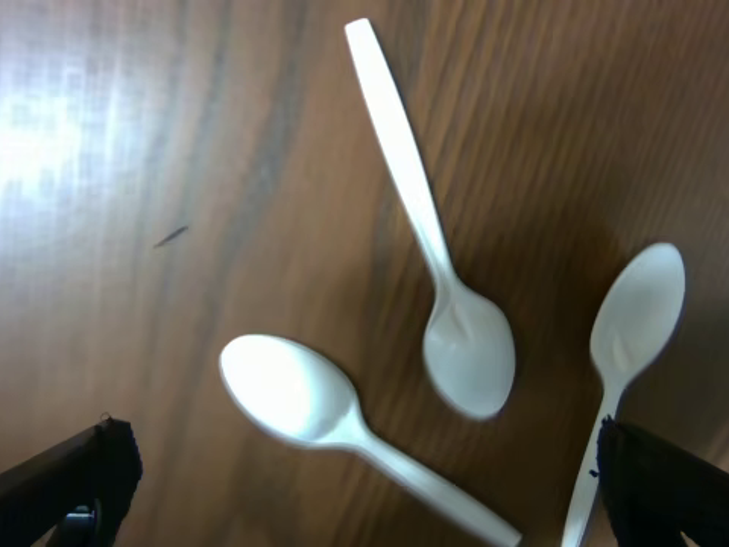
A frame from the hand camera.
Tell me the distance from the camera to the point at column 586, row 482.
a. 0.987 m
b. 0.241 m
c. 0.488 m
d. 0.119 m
b. 0.241 m
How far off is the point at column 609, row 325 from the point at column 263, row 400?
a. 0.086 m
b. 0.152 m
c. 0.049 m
b. 0.152 m
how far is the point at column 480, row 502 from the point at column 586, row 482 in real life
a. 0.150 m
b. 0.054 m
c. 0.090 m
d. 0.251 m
b. 0.054 m
